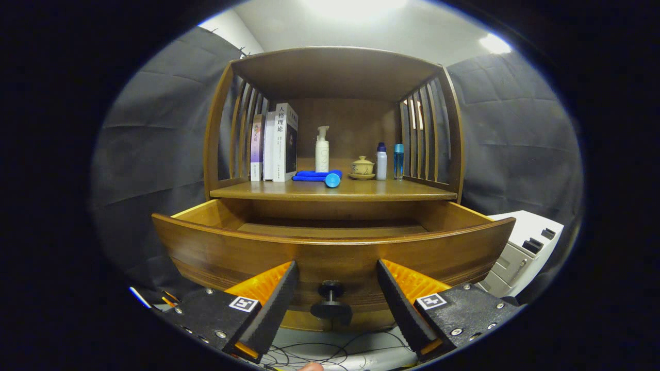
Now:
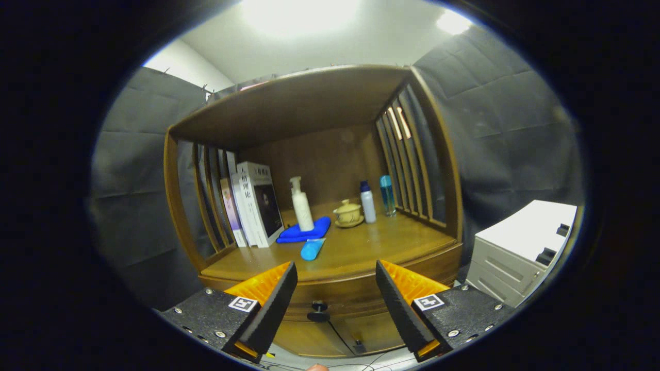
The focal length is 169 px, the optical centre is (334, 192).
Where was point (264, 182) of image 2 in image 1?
[293, 126]
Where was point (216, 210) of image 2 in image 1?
[242, 140]
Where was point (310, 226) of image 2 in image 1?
[326, 170]
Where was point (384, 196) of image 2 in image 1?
[395, 161]
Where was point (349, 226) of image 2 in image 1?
[361, 178]
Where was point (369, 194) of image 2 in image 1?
[384, 154]
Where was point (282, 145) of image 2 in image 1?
[315, 102]
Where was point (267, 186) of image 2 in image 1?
[294, 131]
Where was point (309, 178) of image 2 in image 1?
[331, 134]
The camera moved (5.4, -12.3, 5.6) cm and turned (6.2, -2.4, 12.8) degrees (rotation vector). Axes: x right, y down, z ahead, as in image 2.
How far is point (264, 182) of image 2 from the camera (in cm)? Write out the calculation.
In image 1: (293, 126)
Lens distortion: too large to triangulate
Depth by eye ≈ 49.4 cm
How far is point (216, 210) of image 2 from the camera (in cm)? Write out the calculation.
In image 1: (242, 140)
Lens distortion: too large to triangulate
Depth by eye ≈ 38.3 cm
